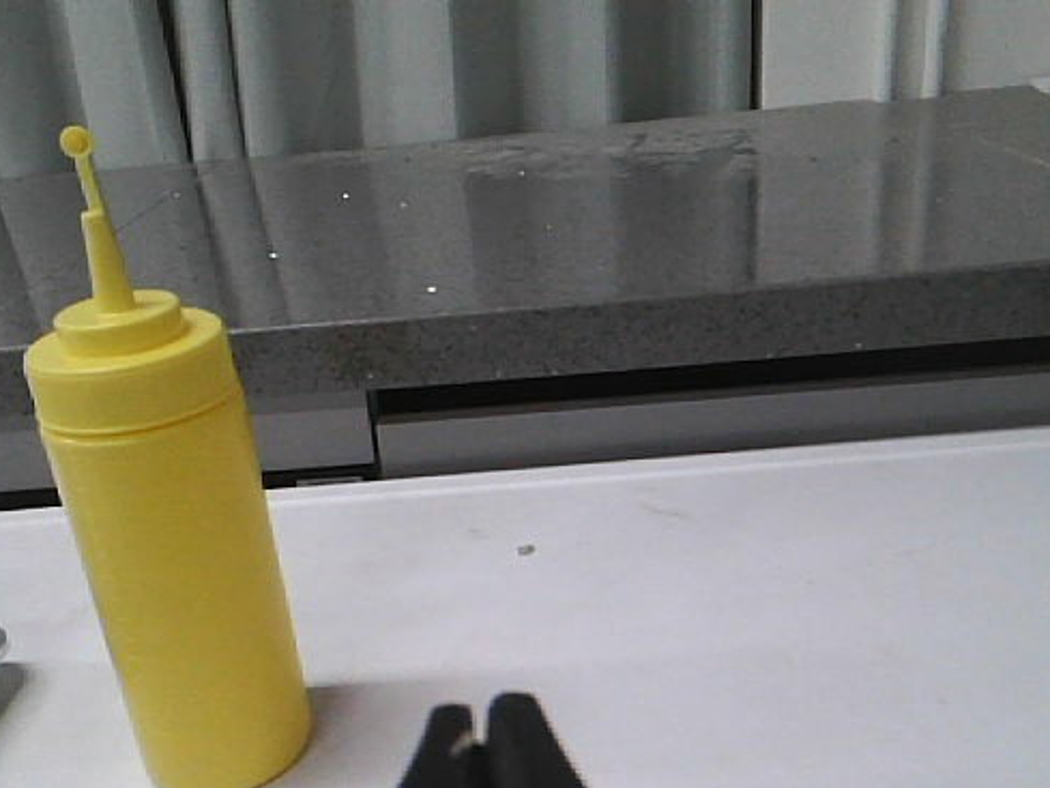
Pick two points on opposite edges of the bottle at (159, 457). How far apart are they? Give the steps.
True size ≈ 6.0 cm
Edges: (58, 487), (250, 432)
Size in the image = √((250 - 58)² + (487 - 432)²) = 200 px
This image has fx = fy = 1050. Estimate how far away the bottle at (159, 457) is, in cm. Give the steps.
Distance = focal length × true size / size in the image = 1050 × 6.0 / 200 = 31.5 cm
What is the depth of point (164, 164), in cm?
110.8
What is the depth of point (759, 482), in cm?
55.3
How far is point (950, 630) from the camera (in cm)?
42.5
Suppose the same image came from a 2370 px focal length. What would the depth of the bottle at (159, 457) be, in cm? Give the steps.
Distance = focal length × true size / size in the image = 2370 × 6.0 / 200 = 71.1 cm
